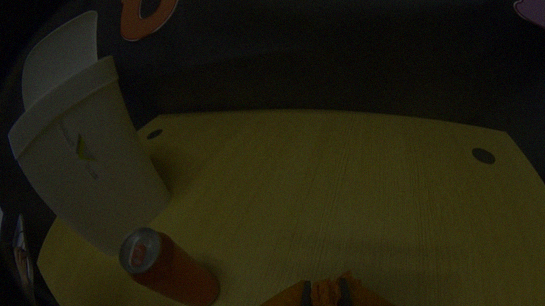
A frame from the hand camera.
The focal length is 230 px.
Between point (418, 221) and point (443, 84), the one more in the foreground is point (418, 221).
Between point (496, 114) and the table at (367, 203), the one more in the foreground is the table at (367, 203).
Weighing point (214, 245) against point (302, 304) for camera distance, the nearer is point (302, 304).
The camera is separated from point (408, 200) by 263 mm.
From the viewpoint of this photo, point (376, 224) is 244 mm away.
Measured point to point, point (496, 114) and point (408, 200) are 372 mm apart.
